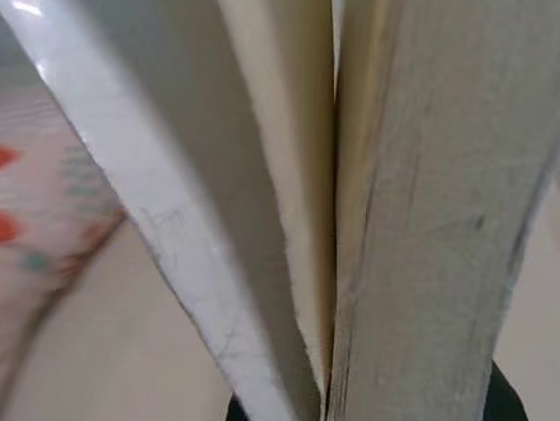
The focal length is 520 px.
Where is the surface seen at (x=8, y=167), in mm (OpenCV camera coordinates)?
(-312, -49, 617)

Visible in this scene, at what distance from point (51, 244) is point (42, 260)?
0.069 ft

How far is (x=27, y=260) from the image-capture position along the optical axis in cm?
56.9

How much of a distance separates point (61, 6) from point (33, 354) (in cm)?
62.3

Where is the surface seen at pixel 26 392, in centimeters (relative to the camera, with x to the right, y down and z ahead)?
(-26.6, 19.1, 55.5)

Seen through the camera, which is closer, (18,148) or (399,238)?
(399,238)

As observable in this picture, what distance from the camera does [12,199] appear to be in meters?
0.589

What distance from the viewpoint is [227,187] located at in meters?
0.061

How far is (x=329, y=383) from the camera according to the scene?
0.062 m

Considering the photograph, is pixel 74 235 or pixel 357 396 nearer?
pixel 357 396

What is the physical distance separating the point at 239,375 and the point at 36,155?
65.0 centimetres

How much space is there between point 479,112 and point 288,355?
0.035m

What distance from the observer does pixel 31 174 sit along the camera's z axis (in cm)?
61.9

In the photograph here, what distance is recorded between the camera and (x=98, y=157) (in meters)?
0.059

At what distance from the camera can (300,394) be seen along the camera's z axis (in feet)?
0.207

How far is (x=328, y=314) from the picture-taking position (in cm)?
6.2
